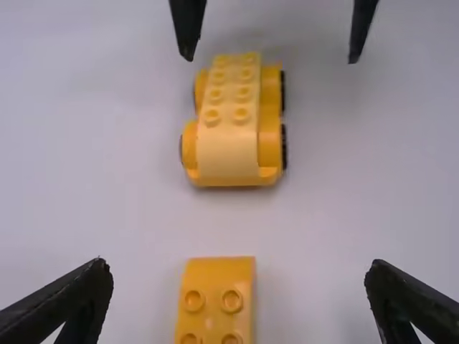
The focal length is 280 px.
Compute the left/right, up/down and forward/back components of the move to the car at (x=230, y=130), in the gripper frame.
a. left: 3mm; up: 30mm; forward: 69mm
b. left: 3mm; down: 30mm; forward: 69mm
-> a
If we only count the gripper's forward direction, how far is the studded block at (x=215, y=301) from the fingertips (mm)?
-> 11mm
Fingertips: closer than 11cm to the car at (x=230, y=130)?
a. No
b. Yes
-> b
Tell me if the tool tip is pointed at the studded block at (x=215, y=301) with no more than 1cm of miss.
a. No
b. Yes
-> a
